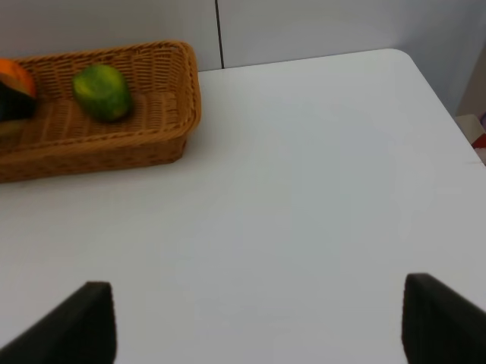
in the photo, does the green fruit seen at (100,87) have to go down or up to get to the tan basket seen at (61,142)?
Down
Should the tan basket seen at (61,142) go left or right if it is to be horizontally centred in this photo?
Right
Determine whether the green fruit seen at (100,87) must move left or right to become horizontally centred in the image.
Right
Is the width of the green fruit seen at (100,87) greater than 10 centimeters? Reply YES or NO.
NO
